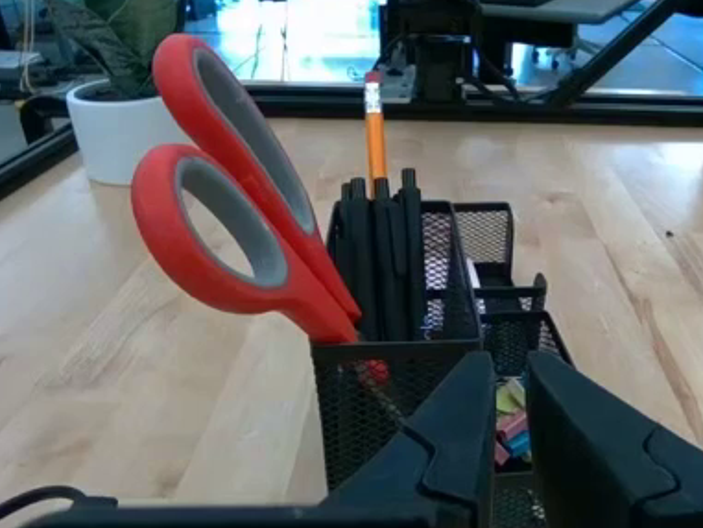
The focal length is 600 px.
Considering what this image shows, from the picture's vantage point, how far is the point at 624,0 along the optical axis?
1.104 metres

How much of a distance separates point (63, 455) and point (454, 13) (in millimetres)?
576

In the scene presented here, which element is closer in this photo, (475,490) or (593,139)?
(475,490)

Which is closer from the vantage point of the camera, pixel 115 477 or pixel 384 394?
pixel 384 394

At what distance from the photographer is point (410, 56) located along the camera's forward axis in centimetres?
72.3

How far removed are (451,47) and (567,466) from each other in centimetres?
67.5

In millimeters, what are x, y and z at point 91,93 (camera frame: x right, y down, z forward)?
(-228, -153, 576)

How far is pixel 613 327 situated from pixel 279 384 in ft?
0.654

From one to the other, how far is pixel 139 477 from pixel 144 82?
385 mm

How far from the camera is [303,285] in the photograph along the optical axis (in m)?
0.175

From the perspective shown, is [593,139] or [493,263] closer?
[493,263]

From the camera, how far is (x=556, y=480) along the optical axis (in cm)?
8.2

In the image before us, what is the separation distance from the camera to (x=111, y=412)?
1.050 feet

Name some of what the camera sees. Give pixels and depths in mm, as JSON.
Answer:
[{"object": "orange pencil", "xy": [375, 139], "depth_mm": 273}]

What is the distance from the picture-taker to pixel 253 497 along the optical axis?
267 millimetres

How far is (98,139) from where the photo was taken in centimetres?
55.2

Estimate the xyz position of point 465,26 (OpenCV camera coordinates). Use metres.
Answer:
(0.132, -0.272, 0.674)

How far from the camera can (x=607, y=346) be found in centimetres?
33.2
